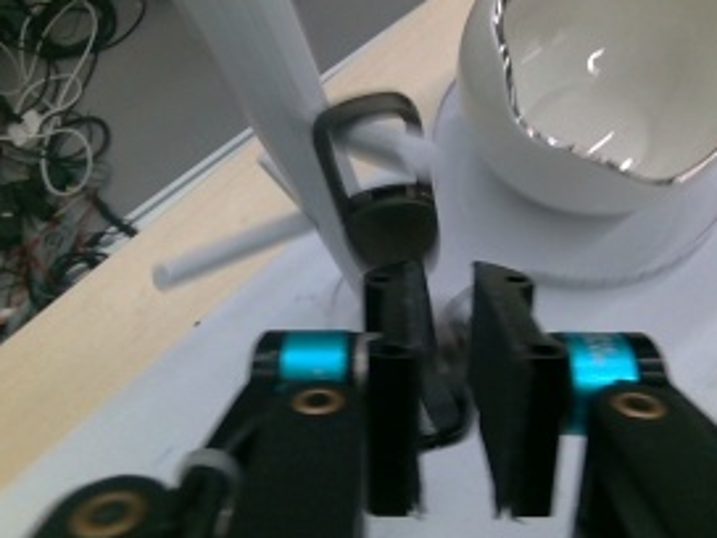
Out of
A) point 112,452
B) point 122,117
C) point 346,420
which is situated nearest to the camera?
point 346,420

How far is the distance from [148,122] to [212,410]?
3.559ft

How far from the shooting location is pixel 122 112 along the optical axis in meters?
1.27

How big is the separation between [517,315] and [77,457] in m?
0.30

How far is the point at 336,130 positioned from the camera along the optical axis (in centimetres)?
15.1

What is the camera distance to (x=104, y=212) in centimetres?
116.3

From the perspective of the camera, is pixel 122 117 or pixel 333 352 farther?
pixel 122 117

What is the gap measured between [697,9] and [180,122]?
1127mm

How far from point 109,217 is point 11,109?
0.38 m

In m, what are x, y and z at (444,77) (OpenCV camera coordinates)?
(0.058, -0.127, 0.382)

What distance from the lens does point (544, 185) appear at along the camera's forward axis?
0.858ft

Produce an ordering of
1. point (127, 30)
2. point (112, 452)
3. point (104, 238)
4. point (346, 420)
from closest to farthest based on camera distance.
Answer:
point (346, 420) < point (112, 452) < point (104, 238) < point (127, 30)

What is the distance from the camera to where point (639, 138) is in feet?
1.00

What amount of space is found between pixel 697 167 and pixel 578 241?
6.9 centimetres

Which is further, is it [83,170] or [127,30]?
[127,30]

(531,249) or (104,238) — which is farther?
(104,238)

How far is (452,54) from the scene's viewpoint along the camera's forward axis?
38.9 centimetres

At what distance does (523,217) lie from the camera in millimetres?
303

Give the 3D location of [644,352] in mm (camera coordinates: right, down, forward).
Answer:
(42, 12, 81)

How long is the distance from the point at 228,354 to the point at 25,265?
1.01m

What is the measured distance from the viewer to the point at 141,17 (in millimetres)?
1375

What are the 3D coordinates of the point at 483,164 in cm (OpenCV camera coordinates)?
(7.0, -5.8, 31.8)

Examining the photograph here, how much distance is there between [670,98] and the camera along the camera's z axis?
29.3 cm
